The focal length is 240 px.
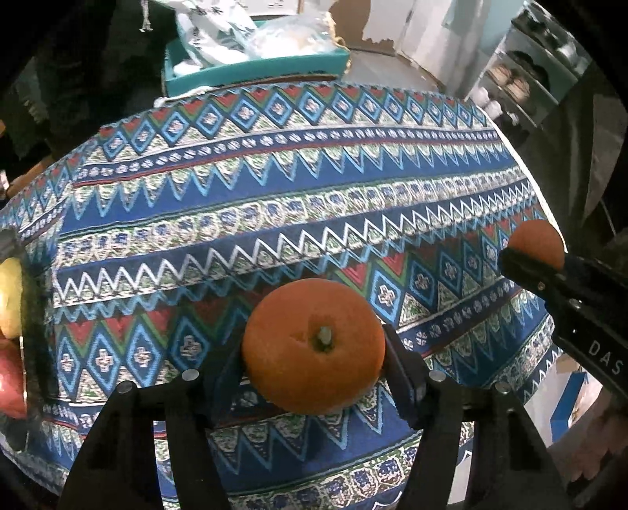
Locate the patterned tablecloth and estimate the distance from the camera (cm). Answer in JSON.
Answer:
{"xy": [274, 204], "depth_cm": 18.9}

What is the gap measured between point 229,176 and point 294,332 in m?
0.159

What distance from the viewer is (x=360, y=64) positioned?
1039 mm

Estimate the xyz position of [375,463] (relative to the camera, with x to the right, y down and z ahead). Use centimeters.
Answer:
(4.1, 13.0, 11.4)

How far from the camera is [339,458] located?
11.7 cm

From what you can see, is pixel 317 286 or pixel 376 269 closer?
pixel 317 286

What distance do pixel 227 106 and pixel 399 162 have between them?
19.2cm

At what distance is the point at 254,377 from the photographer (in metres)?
0.084

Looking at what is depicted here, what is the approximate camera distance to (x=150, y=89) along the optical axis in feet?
1.287

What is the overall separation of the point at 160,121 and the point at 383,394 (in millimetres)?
315

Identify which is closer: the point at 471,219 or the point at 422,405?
the point at 422,405

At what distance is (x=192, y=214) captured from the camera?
17.0cm

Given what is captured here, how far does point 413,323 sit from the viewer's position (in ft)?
0.556

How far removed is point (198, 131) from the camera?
192mm

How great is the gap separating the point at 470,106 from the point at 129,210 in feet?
1.589

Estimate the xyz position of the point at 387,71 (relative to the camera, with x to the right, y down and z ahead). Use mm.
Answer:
(451, -1164, 1055)

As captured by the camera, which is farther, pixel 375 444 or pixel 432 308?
pixel 432 308

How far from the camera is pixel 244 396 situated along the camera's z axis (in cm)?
13.2
